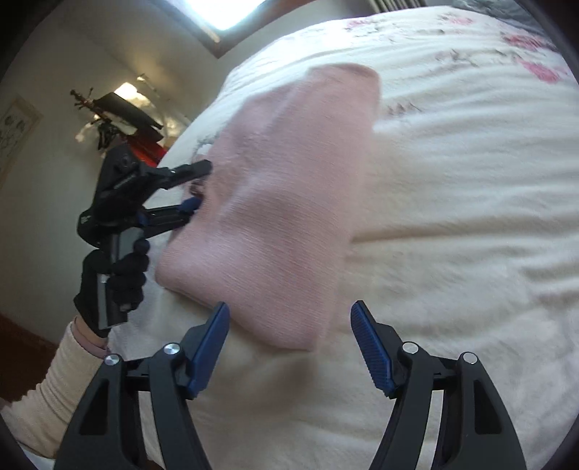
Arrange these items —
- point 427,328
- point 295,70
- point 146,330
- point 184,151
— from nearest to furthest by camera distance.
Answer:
point 427,328, point 146,330, point 295,70, point 184,151

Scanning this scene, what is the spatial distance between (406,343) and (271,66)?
0.763m

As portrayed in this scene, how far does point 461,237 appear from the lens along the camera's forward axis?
135 mm

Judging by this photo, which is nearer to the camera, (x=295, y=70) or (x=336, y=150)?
(x=336, y=150)

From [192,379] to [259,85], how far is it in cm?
60.6

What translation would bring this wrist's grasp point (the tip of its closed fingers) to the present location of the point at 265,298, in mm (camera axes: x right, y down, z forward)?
(-19, 2, 32)

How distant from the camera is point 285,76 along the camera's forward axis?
16.04 inches

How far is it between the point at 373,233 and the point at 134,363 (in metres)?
0.189

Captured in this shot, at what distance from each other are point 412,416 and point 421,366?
23 millimetres

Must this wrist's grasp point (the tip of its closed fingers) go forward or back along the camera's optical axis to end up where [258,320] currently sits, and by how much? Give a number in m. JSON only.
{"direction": "forward", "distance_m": 0.031}

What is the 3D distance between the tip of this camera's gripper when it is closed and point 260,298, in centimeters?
3.9

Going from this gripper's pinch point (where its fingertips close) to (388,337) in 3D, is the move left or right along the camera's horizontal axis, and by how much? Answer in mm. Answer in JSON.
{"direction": "right", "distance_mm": 42}

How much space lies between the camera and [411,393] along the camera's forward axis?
0.051 m

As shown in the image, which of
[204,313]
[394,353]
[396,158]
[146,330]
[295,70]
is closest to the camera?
[394,353]

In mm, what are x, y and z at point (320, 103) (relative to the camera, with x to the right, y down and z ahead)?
(30, -134, 176)

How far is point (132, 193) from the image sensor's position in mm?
173

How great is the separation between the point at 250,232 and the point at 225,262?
0.030 metres

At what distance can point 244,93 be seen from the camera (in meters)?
0.479

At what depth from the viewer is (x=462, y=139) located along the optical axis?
0.497 feet

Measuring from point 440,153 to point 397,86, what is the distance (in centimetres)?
15.7

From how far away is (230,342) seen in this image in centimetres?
20.1

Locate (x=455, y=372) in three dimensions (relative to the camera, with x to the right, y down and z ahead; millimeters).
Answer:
(66, 51, 59)

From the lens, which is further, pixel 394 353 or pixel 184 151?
pixel 184 151

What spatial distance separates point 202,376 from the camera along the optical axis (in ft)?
0.236

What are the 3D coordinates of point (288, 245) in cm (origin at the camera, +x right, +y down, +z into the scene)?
(-0.1, 0.0, 16.4)

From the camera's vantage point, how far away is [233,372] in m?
0.189

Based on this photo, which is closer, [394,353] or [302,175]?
[394,353]
